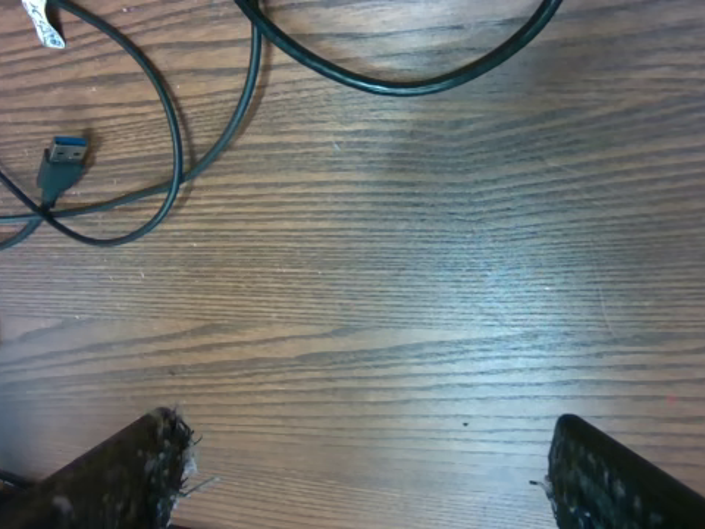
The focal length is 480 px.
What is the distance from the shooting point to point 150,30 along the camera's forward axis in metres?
0.18

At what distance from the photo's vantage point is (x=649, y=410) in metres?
0.20

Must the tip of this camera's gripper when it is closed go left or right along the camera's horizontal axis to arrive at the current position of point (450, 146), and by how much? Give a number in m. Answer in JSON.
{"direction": "right", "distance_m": 0.030}

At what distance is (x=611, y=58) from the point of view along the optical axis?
5.43 inches

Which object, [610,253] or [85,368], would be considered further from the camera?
[85,368]

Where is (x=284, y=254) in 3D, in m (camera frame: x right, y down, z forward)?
(-0.030, -0.004, 0.215)

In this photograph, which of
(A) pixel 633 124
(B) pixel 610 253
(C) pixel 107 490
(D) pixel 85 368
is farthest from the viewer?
(D) pixel 85 368

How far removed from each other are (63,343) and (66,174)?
13.1 centimetres

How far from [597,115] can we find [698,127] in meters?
0.03

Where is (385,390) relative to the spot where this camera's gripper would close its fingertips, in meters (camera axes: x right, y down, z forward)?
(0.013, 0.028, 0.144)

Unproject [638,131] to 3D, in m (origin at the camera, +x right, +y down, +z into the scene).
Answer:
(0.090, -0.042, 0.145)

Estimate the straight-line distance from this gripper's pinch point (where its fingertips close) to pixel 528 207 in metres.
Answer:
0.11

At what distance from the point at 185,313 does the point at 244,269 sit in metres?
0.05

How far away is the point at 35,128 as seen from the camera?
223 millimetres

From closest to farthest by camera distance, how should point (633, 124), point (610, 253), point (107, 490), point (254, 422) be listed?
1. point (107, 490)
2. point (633, 124)
3. point (610, 253)
4. point (254, 422)

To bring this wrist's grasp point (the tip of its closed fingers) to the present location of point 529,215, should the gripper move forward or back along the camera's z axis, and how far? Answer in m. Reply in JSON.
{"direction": "forward", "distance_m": 0.076}

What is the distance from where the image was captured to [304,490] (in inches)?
12.05

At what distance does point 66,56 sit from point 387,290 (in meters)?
0.16

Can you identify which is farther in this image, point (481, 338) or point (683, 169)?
point (481, 338)

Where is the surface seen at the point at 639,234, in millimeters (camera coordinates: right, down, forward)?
(100, -10, 161)

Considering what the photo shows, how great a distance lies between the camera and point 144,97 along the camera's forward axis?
0.20m

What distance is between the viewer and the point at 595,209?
0.16m

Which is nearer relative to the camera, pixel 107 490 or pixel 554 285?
pixel 107 490

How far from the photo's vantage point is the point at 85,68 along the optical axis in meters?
0.20

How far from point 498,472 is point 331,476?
0.10 m

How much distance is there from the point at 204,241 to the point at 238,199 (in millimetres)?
32

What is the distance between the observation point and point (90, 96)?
204 mm
